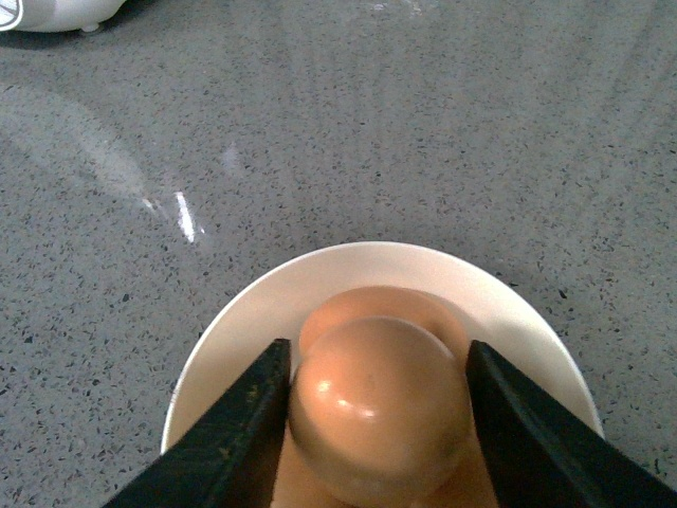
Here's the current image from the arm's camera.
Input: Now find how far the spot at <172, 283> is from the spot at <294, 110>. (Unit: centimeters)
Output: Approximately 13.7 cm.
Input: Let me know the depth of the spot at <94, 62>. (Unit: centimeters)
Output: Approximately 31.9 cm.
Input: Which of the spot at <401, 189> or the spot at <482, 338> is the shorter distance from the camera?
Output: The spot at <482, 338>.
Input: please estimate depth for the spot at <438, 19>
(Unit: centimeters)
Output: Approximately 32.1 cm.
